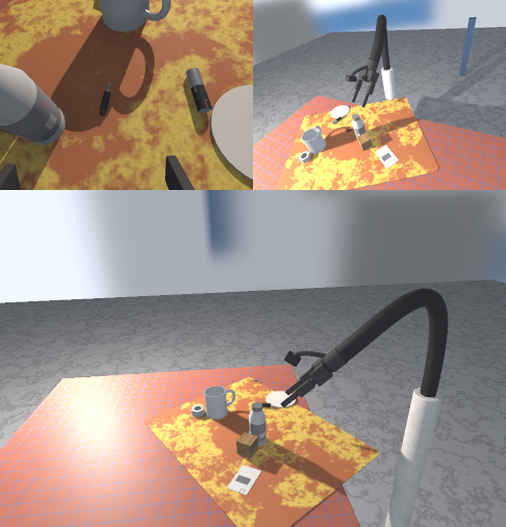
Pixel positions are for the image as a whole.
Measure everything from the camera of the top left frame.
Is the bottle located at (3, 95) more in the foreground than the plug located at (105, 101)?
Yes
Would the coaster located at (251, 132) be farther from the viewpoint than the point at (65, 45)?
No
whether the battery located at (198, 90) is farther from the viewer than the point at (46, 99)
Yes
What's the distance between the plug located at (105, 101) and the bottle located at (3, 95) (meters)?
0.112
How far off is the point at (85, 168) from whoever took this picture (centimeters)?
20.1
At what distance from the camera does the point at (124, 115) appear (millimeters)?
224
